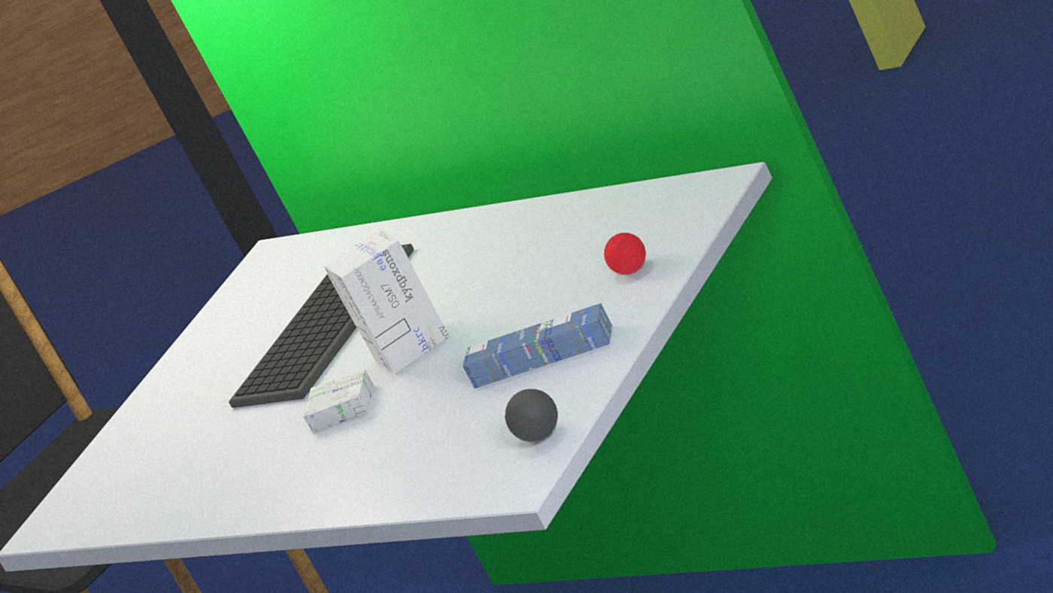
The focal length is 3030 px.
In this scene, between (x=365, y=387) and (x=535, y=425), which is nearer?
(x=535, y=425)

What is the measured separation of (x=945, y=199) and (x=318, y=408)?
6.090 ft

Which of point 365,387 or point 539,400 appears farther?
point 365,387

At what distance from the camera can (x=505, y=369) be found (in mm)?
3953

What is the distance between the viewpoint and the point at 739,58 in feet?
13.799

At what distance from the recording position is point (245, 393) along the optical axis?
4222 millimetres

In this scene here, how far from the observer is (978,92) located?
586.0 cm

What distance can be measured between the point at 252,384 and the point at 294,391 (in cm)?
9.4

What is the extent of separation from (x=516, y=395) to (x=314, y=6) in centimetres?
96.2

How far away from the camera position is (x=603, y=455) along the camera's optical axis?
4.806m

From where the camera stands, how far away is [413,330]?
4106 millimetres

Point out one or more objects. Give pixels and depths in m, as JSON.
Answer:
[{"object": "ball", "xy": [531, 415], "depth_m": 3.742}, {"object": "keyboard", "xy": [301, 349], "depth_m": 4.265}]

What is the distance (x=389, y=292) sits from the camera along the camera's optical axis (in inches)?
160.48

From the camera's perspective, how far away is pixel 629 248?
13.196ft

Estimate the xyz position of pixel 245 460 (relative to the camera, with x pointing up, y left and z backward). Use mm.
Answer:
(-221, 380, -4089)

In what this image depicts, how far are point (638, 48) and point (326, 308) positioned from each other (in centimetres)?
58.2

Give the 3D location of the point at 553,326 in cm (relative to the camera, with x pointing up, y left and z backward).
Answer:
(-4.0, -3.6, -393.8)

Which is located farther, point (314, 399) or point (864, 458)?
point (864, 458)
